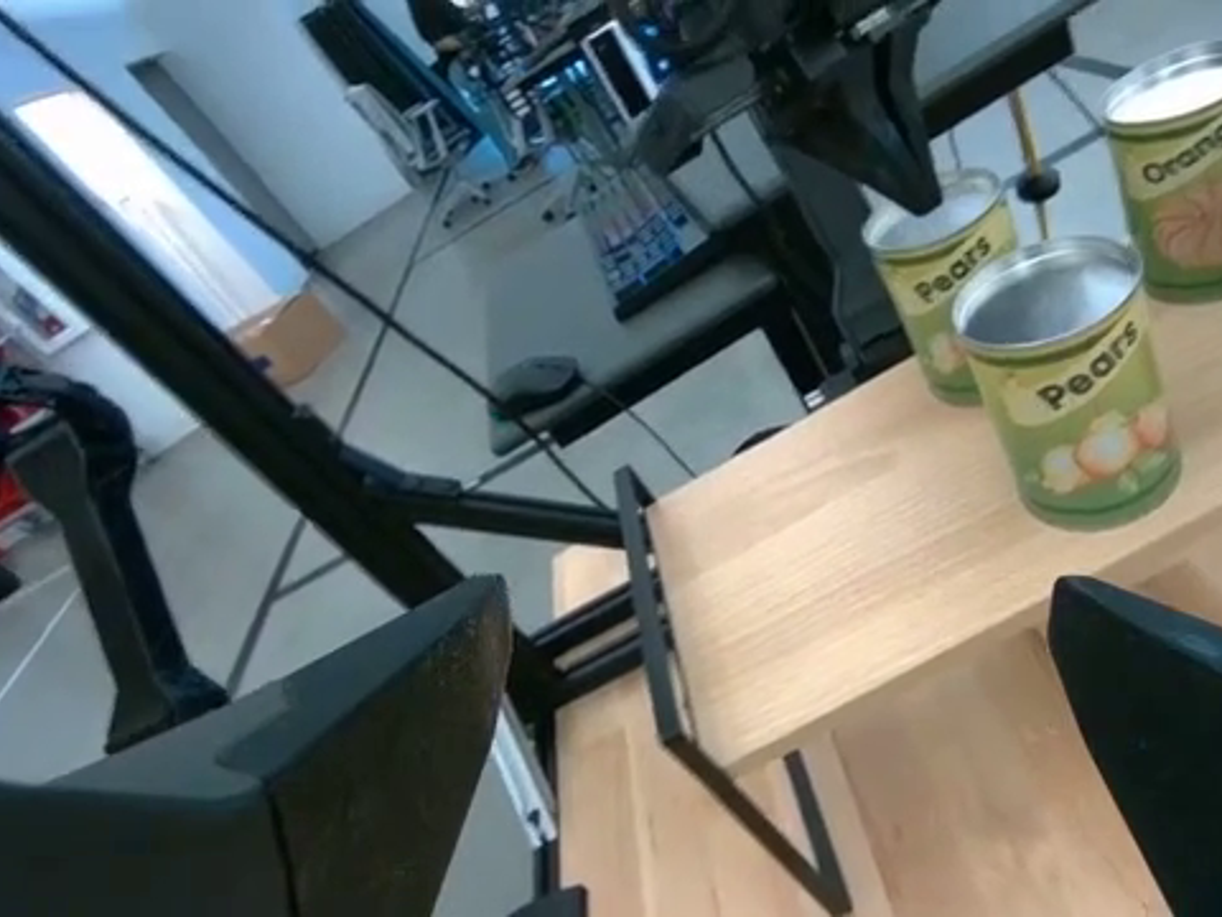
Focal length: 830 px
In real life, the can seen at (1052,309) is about 11.5 cm long.
